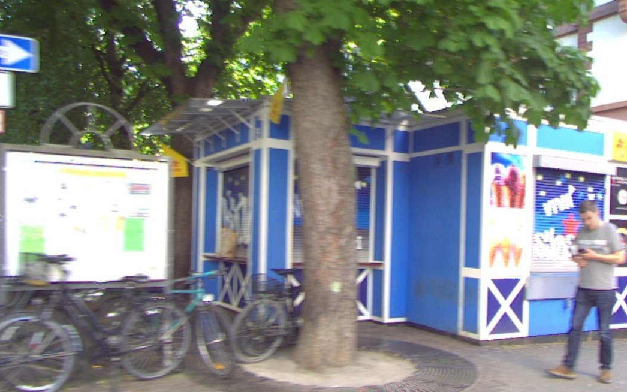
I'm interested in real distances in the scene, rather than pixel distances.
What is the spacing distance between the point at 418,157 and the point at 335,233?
2.96 m

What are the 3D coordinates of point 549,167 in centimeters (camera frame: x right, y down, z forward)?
(323, -37, 801)

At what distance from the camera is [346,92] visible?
6.43 m

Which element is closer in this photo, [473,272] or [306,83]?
[306,83]

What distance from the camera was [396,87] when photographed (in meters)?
6.17

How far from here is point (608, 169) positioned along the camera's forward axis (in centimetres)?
865

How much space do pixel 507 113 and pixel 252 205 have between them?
3409 mm

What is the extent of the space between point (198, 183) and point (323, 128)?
462 cm

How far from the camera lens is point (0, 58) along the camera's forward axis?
531cm

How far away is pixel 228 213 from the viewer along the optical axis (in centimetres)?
1004

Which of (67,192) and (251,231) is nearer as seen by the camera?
(67,192)

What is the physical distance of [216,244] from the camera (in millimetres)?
9478

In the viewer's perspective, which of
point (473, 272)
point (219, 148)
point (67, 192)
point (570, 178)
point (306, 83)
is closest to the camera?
point (67, 192)

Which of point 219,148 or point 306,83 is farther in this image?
point 219,148

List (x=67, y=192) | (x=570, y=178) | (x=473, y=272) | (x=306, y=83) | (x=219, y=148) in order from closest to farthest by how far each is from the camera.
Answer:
(x=67, y=192) < (x=306, y=83) < (x=473, y=272) < (x=570, y=178) < (x=219, y=148)

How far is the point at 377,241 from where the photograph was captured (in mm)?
8823

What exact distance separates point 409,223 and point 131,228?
4.45 m

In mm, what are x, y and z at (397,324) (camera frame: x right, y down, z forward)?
(1224, 1794, 8449)

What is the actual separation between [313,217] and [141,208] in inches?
67.9

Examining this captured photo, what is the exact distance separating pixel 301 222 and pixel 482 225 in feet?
8.42

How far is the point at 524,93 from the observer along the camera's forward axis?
5351mm

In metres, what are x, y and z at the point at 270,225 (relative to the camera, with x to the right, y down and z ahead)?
(-0.57, 0.38, 7.82)

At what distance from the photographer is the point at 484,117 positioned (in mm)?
6984
